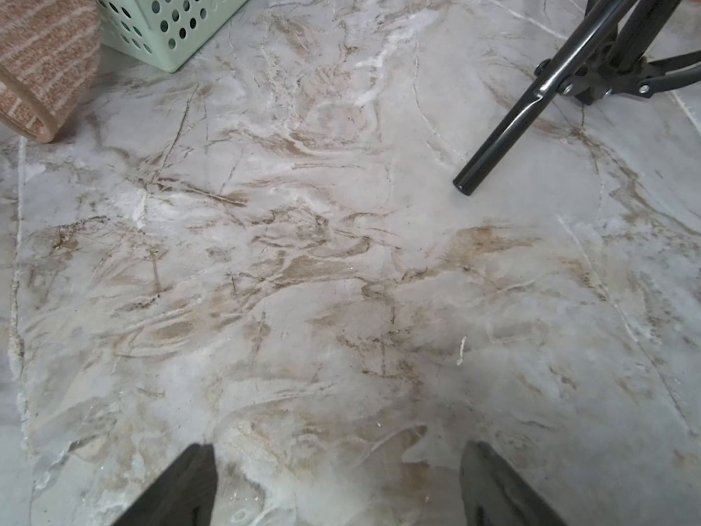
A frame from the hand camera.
Query: If someone blew on the green basket at (167, 4) from the side facing the middle of the photo, which way would it drift in the image, right or left?
Result: Left
Query: Pushed sideways the short way to the frame's border, which border does the green basket at (167, 4) hit, right or left?
Result: Left
